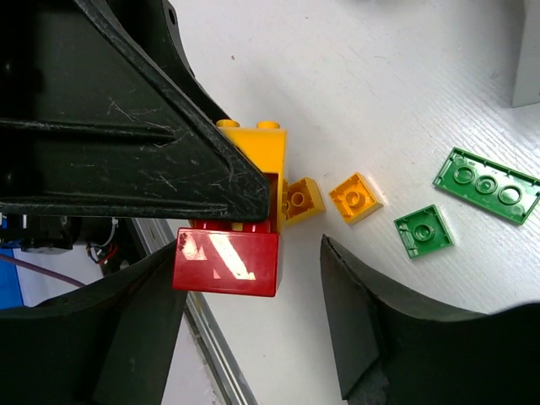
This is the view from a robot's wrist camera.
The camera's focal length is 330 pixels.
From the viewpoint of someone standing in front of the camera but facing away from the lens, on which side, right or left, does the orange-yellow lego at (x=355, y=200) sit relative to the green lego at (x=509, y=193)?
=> left
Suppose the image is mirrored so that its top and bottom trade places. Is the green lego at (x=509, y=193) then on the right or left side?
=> right
